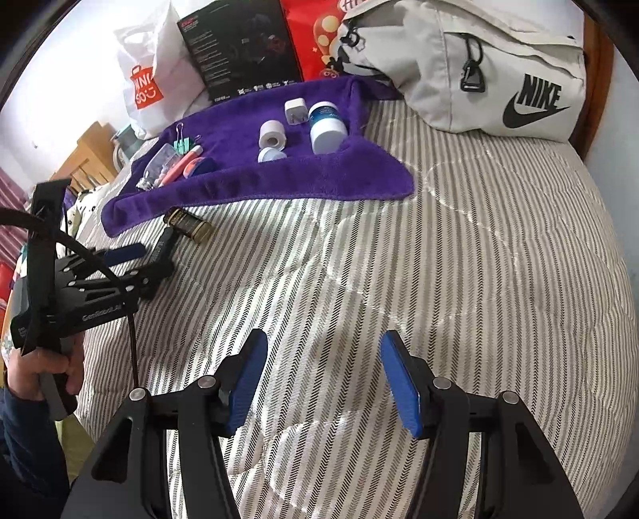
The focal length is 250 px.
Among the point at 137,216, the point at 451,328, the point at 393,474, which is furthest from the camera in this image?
the point at 137,216

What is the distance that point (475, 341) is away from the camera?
0.425ft

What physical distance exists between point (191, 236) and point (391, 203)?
18.5 centimetres

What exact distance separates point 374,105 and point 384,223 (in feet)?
0.705

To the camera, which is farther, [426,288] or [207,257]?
[207,257]

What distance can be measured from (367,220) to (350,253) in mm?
32

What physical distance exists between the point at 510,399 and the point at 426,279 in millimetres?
105

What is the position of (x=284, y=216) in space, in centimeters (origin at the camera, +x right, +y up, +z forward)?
(-3.5, 4.7, 20.4)

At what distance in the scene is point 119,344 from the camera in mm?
177

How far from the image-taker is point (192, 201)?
22.9cm

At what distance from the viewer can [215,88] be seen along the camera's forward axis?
361 mm

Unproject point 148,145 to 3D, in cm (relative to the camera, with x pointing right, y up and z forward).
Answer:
(-42.2, 30.3, 41.6)

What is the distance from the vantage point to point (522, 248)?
0.150 m

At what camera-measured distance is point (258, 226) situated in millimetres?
206

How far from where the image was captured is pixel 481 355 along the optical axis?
0.125 metres

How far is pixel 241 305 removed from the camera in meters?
0.173

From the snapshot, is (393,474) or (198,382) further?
(393,474)
